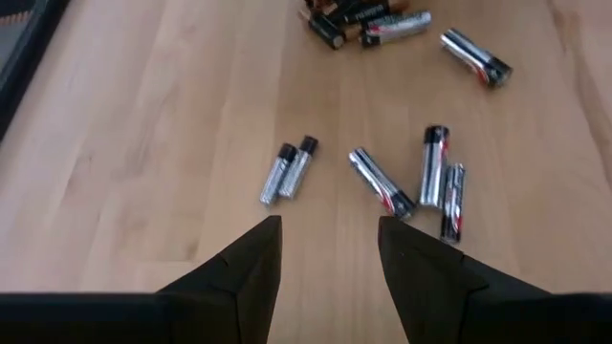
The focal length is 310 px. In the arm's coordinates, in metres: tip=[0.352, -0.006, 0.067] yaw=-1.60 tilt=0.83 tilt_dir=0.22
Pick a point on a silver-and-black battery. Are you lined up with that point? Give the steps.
Silver-and-black battery: at (398, 204)
Where the gripper would land if lowered straight down: (361, 263)
Gap right in the picture ~ 0.023 m
Gap up in the picture ~ 0.029 m
Picture right, in the arm's axes = (cos(yaw), sin(yaw)) = (cos(-1.60), sin(-1.60)) = (-0.029, -1.000)
Picture up, in the arm's axes = (-sin(yaw), cos(yaw)) = (1.000, -0.029)
Move = gap right * picture right + gap up * picture up = 0.023 * (-0.029, -1.000) + 0.029 * (1.000, -0.029) = (0.028, -0.024) m
New position = tip + move = (0.352, -0.006) + (0.028, -0.024) = (0.380, -0.030) m
Length of the move = sqrt(0.028**2 + (-0.024)**2) = 0.037 m
Lined up (within 0.02 m)? 0.037 >= 0.02, so no
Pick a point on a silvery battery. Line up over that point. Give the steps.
Silvery battery: at (285, 157)
Where the gripper would land if lowered straight down: (361, 263)
Gap right in the picture ~ -0.043 m
Gap up in the picture ~ 0.069 m
Picture right, in the arm's axes = (cos(yaw), sin(yaw)) = (cos(-1.60), sin(-1.60)) = (-0.029, -1.000)
Picture up, in the arm's axes = (-sin(yaw), cos(yaw)) = (1.000, -0.029)
Move = gap right * picture right + gap up * picture up = -0.043 * (-0.029, -1.000) + 0.069 * (1.000, -0.029) = (0.070, 0.041) m
New position = tip + move = (0.352, -0.006) + (0.070, 0.041) = (0.422, 0.035) m
Length of the move = sqrt(0.070**2 + 0.041**2) = 0.081 m
Lined up before moving (within 0.02 m)? 0.081 >= 0.02, so no
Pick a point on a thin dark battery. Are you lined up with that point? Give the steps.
Thin dark battery: at (493, 72)
Where the gripper would land if lowered straight down: (361, 263)
Gap right in the picture ~ 0.089 m
Gap up in the picture ~ 0.105 m
Picture right, in the arm's axes = (cos(yaw), sin(yaw)) = (cos(-1.60), sin(-1.60)) = (-0.029, -1.000)
Picture up, in the arm's axes = (-sin(yaw), cos(yaw)) = (1.000, -0.029)
Move = gap right * picture right + gap up * picture up = 0.089 * (-0.029, -1.000) + 0.105 * (1.000, -0.029) = (0.102, -0.092) m
New position = tip + move = (0.352, -0.006) + (0.102, -0.092) = (0.454, -0.098) m
Length of the move = sqrt(0.102**2 + (-0.092)**2) = 0.137 m
Lined up (within 0.02 m)? 0.137 >= 0.02, so no
